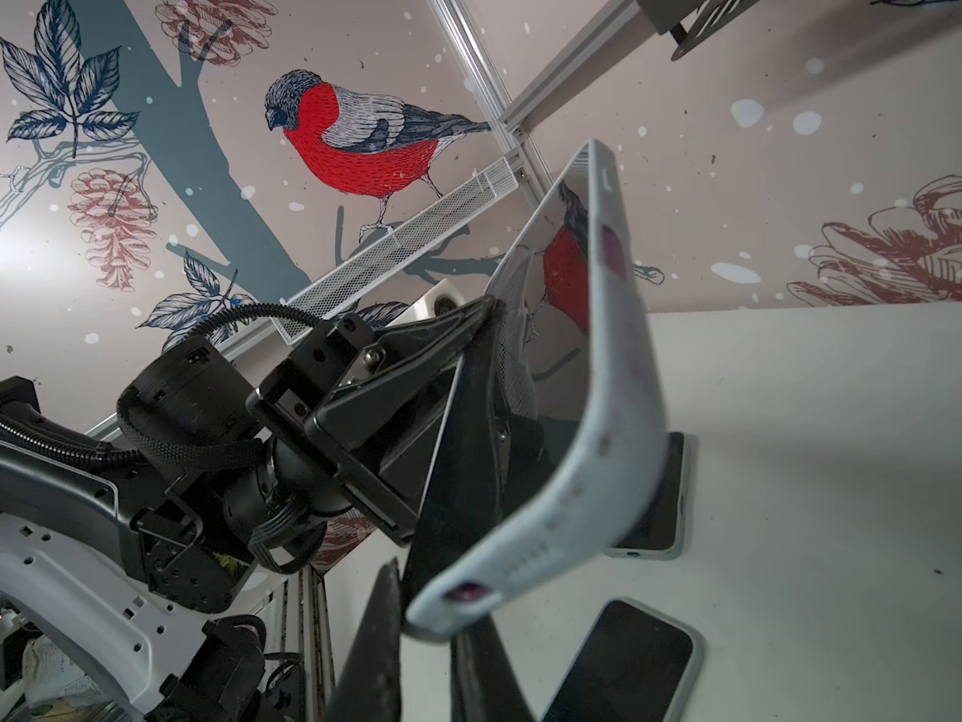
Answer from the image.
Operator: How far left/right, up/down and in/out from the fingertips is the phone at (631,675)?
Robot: Right by 0.146 m, down by 0.232 m, forward by 0.103 m.
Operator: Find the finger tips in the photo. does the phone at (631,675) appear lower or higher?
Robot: Lower.
